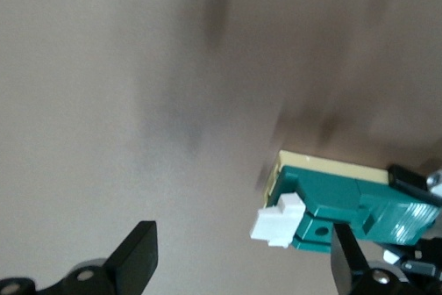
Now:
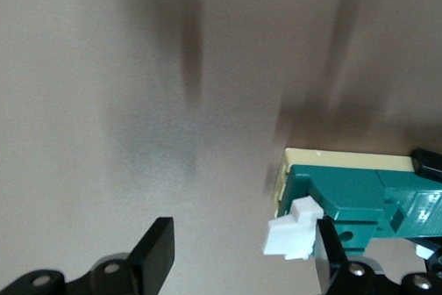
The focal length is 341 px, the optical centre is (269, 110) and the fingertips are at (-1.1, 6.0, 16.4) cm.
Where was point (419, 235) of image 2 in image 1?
[386, 241]
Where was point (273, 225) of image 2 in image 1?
[261, 213]
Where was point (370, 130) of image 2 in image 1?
[355, 143]
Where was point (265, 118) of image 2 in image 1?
[265, 121]
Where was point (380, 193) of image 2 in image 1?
[356, 199]
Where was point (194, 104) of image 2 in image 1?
[207, 102]
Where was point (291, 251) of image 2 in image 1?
[273, 238]
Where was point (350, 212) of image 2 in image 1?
[328, 211]
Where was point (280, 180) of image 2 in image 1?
[271, 177]
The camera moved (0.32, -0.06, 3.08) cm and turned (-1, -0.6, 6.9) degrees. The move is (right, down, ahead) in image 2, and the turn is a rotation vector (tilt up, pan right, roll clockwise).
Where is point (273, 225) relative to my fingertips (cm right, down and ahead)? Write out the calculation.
Match in image 1: (261, 213)
Lens distortion: small
Corrected for the turn = (261, 213) rotated by (1, 0.6, -6.9) degrees = (277, 207)
Parallax in y = 207 - 225 = -18 px
Pixels from centre = 207 - 110 = 97 px
Depth = (focal length · move down - pixels from centre · move ahead) / parallax = (341 · (-0.06) - 97 · 3.08) / (-18) = (-20.46 - 298.76) / (-18) = -319.22 / (-18) = 17.7 cm
Right of the camera = (x - centre x) · depth / focal length = (273 - 269) · 17.7 / 341 = 0.2 cm
Down from the camera = (y - centre y) · depth / focal length = (225 - 110) · 17.7 / 341 = 6.0 cm
Offset = (right, down, depth) - fingertips = (0.2, 6.0, 17.7) - (-1.1, 6.0, 16.4) = (1.3, 0.0, 1.3) cm
If I closed now, would that point be between the fingertips? maybe
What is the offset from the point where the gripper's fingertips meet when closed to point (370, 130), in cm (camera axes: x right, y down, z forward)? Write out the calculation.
Match in image 1: (355, 143)
Lens distortion: small
Corrected for the turn = (355, 143) rotated by (1, 0.6, -6.9) degrees = (362, 126)
Parallax in x = 362 - 370 = -8 px, too small to triangulate
Depth ≈ 20.6 cm
Right of the camera = (x - centre x) · depth / focal length = (370 - 269) · 20.6 / 341 = 6.1 cm
Down from the camera = (y - centre y) · depth / focal length = (130 - 110) · 20.6 / 341 = 1.2 cm
Offset = (right, down, depth) - fingertips = (6.1, 1.2, 20.6) - (-1.1, 6.0, 16.4) = (7.2, -4.8, 4.2) cm
If I closed now, would that point be between the fingertips? no
